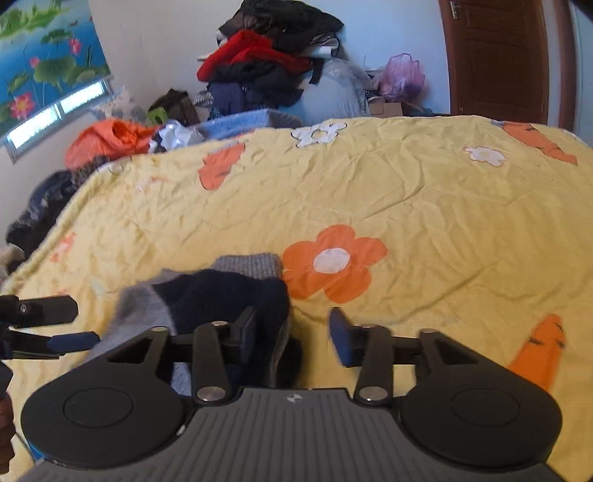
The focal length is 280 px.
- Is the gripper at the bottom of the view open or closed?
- It is open.
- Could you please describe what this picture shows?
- The picture shows a black gripper in front of a bed with a yellow floral cover, on which a dark and grey piece of fabric lies, with piles of clothing and a brown door in the background.
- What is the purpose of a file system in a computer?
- A file system organises how data is stored on and retrieved from a storage device.
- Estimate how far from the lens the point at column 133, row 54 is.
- 1.82 m.
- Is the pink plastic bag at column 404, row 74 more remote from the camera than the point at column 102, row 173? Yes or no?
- Yes.
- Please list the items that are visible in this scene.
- A bed with a yellow cover, a dark and grey cloth item, piles of clothes, a plastic bag, a brown door and a black gripper are visible.
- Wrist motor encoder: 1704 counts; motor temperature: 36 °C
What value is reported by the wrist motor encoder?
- The wrist motor encoder reports 1704 counts.
